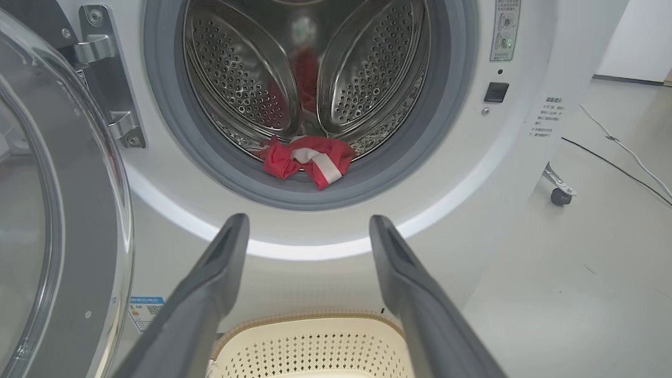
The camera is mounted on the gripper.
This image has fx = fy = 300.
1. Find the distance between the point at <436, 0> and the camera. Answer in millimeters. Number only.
257
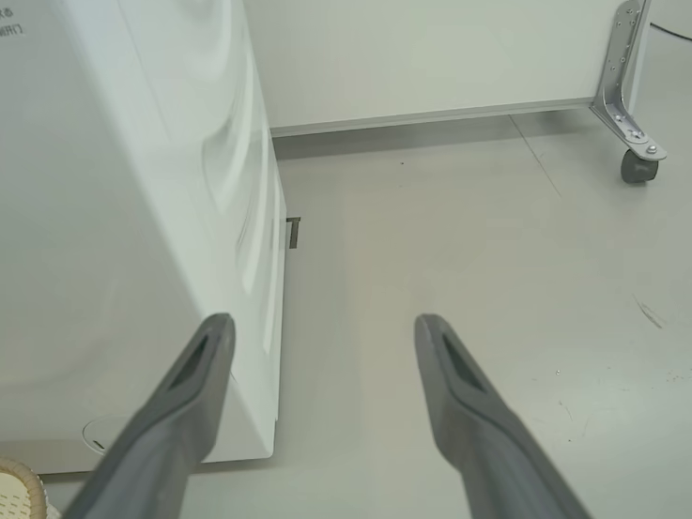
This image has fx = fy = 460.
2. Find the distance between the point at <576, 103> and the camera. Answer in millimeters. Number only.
814
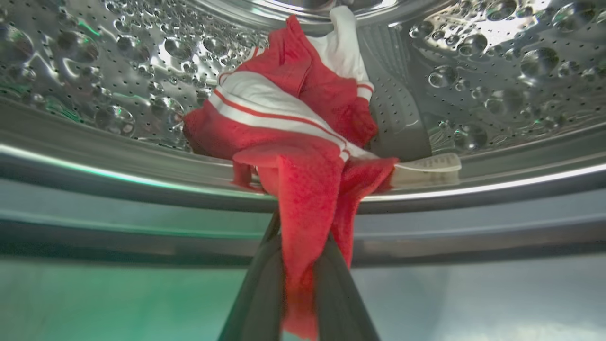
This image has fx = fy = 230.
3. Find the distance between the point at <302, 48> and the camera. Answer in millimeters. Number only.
217
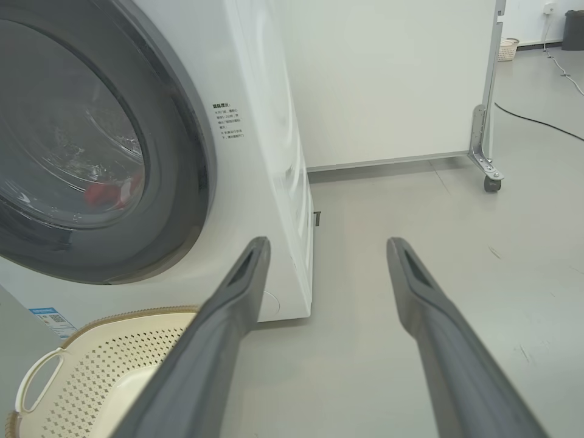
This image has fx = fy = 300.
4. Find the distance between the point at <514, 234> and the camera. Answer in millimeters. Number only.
692
